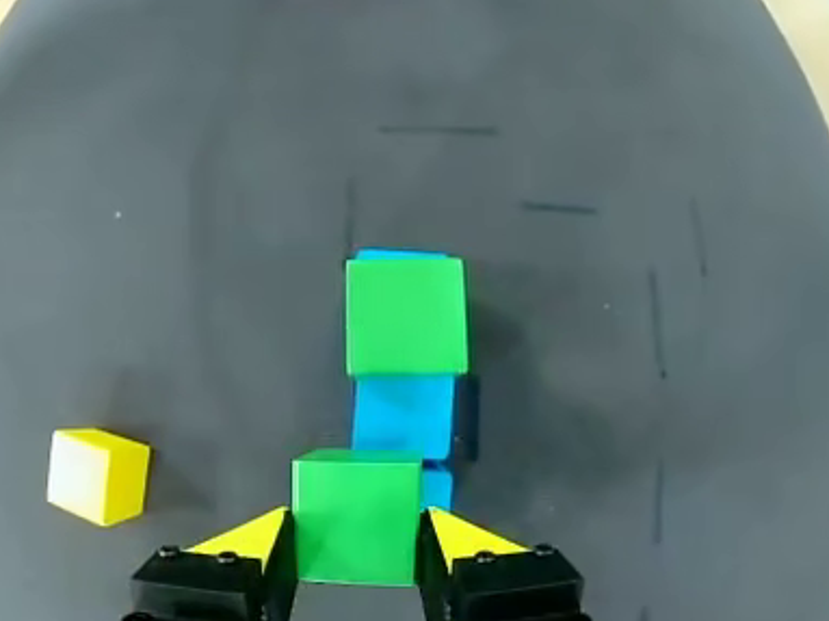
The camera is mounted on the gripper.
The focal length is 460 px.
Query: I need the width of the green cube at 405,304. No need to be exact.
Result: Something like 3 cm.
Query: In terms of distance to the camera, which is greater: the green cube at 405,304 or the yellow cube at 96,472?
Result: The yellow cube.
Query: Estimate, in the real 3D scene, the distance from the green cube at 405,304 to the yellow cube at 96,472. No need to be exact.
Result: Around 12 cm.
